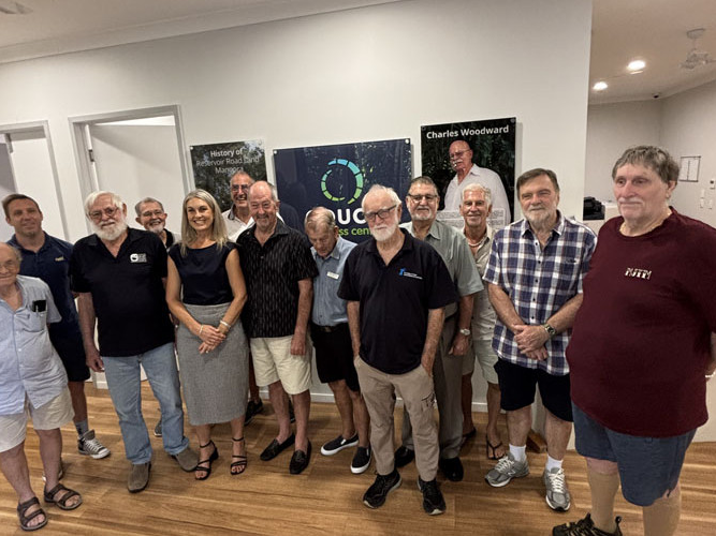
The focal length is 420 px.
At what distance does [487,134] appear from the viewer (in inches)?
111

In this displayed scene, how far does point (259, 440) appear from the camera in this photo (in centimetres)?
296

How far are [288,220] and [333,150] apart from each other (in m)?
0.63

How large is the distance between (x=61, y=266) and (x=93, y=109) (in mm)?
1528

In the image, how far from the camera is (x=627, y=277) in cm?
149

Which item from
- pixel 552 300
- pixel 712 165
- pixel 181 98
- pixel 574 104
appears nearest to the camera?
pixel 552 300

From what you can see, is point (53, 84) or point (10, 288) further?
point (53, 84)

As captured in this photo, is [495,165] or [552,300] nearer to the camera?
[552,300]

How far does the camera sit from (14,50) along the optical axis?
11.1 ft

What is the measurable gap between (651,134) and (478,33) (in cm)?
669

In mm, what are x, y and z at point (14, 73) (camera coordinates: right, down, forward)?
(-2917, -1653, 3472)

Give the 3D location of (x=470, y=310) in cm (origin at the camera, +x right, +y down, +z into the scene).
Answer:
(61, 23, 228)

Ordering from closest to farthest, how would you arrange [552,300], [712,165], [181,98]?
[552,300] < [181,98] < [712,165]

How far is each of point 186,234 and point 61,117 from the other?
2197 millimetres

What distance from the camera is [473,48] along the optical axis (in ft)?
9.01

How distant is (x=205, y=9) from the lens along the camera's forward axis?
292cm

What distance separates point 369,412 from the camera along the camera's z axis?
2205mm

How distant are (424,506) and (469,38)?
2839mm

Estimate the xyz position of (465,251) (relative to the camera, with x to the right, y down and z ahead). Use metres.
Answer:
(0.58, -0.09, 2.25)

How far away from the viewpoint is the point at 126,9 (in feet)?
9.30

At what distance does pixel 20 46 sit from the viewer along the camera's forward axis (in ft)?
11.0

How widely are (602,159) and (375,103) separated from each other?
6.63 metres

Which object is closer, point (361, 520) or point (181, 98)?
point (361, 520)
